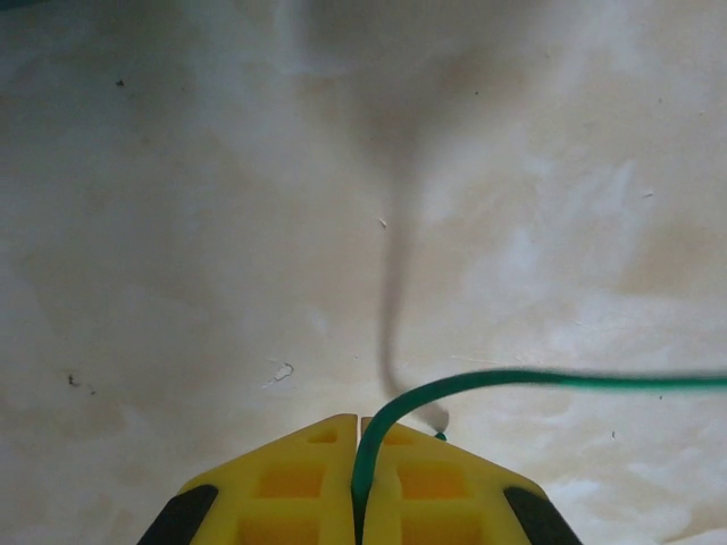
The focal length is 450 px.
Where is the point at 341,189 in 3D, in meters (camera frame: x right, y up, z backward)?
(-0.004, 0.022, -0.113)

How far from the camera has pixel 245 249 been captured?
4.54 inches

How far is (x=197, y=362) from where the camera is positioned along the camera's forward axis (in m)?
0.12

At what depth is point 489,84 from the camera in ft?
0.36

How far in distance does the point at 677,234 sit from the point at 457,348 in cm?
6.4

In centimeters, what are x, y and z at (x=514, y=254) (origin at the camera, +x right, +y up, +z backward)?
(4.1, 0.6, -11.6)

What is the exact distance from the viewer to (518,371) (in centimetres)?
12.1

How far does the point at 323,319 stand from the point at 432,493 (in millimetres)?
55

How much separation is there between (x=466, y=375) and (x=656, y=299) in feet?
0.18

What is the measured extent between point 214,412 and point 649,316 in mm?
121

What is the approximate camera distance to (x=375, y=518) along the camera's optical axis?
5.7 cm

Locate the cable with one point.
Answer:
[534,377]

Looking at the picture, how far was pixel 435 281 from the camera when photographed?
117mm

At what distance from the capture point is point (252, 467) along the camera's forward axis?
0.07 metres

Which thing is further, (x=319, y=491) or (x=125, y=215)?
(x=125, y=215)

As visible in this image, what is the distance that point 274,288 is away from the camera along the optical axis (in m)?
0.12

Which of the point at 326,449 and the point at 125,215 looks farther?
the point at 125,215
